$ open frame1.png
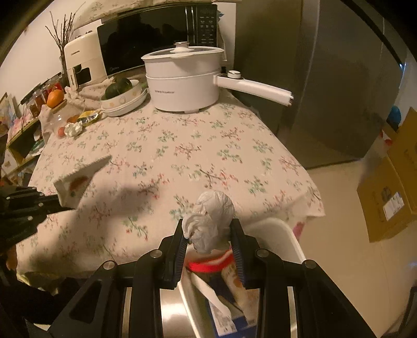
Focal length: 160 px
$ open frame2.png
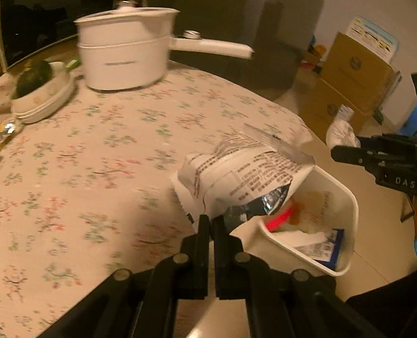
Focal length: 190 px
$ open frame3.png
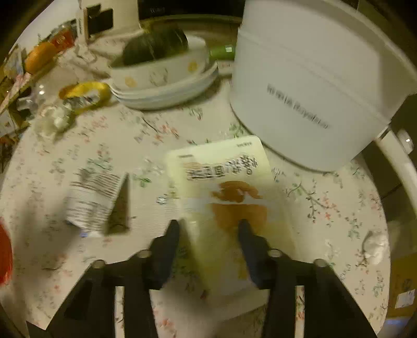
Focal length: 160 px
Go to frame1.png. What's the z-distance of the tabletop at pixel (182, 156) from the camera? 12.4in
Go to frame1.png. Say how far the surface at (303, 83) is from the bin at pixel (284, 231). 15.4in
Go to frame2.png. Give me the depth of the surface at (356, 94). 26.1in
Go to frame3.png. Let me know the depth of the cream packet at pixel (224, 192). 5.7in
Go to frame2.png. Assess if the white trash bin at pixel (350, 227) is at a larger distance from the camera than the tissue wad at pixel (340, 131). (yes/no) Yes
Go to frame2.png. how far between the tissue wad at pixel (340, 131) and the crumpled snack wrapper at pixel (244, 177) 6.1in
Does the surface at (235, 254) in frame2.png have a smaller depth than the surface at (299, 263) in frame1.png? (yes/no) Yes
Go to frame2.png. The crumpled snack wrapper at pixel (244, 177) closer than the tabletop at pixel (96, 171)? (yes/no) Yes
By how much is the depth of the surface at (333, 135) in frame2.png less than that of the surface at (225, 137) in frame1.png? 6.6in
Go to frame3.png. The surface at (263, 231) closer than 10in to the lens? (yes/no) Yes
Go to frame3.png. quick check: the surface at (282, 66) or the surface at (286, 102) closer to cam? The surface at (282, 66)
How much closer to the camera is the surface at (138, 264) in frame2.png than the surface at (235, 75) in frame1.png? 6.7in
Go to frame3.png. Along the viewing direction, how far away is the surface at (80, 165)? 6.1in
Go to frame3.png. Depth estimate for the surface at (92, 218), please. 4.2in
